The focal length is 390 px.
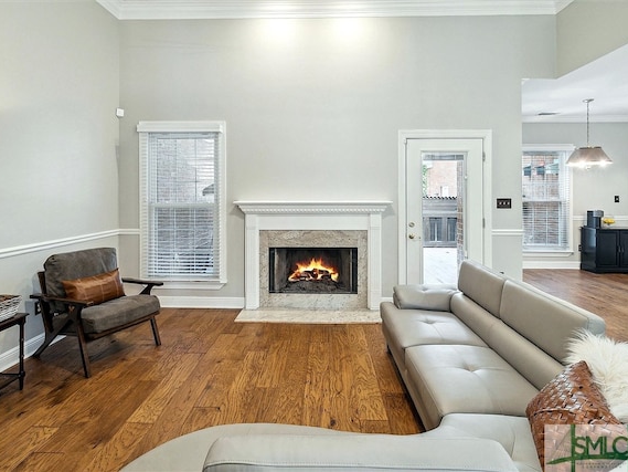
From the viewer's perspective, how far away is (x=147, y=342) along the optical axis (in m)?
3.62

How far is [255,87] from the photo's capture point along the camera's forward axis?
466cm

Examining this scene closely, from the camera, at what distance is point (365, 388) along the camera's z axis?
271cm

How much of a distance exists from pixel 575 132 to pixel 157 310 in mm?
7929

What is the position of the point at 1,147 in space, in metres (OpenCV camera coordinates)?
(-2.36, -0.67, 2.92)

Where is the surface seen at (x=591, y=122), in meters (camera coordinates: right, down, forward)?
(5.17, -2.13, 7.50)

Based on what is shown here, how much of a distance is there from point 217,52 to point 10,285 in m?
3.26

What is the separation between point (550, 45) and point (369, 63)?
2081 mm

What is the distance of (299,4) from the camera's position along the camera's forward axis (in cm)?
454

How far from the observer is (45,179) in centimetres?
340

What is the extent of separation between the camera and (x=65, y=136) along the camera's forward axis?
12.0 feet

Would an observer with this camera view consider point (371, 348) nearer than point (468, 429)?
No

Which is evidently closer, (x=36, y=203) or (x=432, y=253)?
(x=36, y=203)

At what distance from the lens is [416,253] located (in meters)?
4.75

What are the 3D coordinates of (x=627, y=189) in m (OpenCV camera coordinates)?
(5.94, -0.88, 7.62)

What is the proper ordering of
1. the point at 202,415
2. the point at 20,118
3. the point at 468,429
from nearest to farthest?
the point at 468,429, the point at 202,415, the point at 20,118

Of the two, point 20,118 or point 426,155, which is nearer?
point 20,118

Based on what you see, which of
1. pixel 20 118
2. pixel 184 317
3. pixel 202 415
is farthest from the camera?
pixel 184 317

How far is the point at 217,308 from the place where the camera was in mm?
4746

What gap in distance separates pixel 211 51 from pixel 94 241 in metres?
2.56

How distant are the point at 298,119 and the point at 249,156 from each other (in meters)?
0.72

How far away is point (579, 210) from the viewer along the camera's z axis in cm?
770

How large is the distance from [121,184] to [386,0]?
3.76 meters
